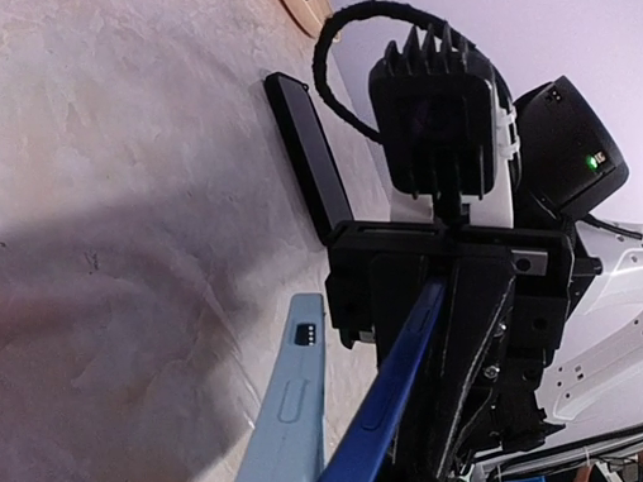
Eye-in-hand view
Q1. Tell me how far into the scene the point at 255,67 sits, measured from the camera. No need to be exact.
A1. Its depth is about 34 cm.

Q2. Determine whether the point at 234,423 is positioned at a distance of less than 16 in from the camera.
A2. Yes.

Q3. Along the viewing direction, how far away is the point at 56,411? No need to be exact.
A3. 11 cm from the camera.

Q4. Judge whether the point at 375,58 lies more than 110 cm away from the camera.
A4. No.

